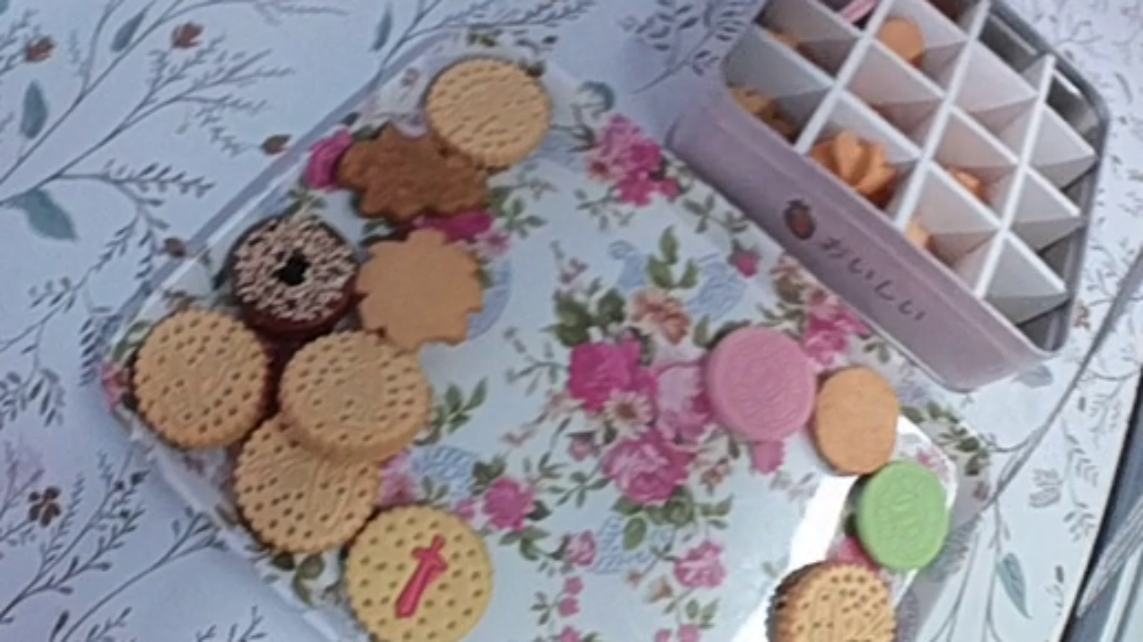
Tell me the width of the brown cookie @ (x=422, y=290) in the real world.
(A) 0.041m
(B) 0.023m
A

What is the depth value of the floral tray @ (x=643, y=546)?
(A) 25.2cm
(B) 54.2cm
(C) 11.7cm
A

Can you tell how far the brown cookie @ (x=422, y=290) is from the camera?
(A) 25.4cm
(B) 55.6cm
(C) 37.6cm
A

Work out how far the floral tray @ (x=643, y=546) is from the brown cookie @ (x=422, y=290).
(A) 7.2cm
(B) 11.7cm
B

